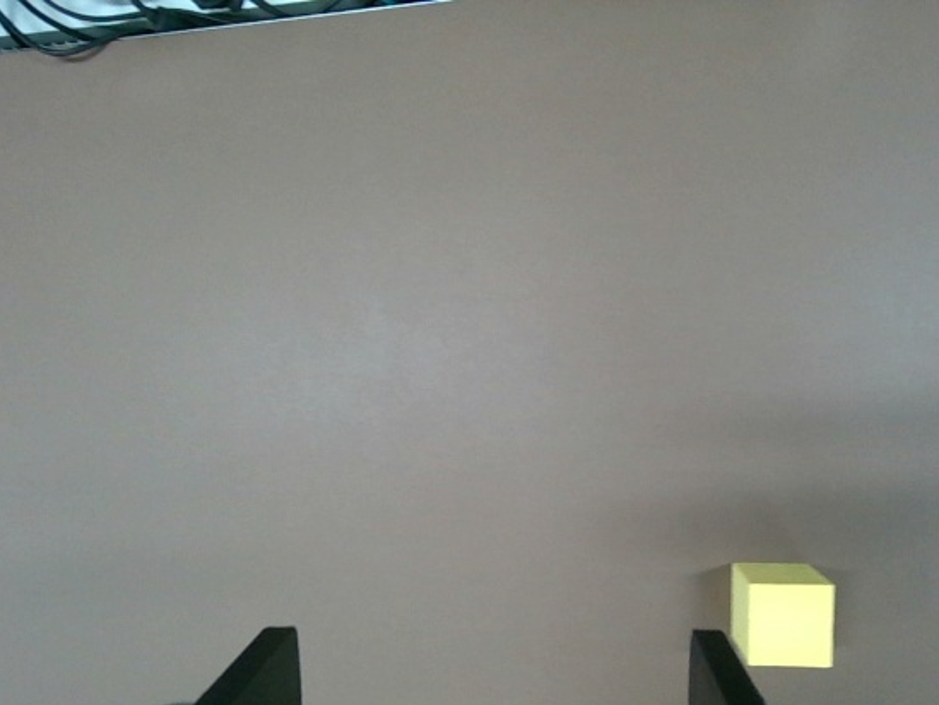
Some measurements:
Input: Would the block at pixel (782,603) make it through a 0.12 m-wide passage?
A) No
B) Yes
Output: B)
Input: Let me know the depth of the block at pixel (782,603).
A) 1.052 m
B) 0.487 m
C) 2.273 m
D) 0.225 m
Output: B)
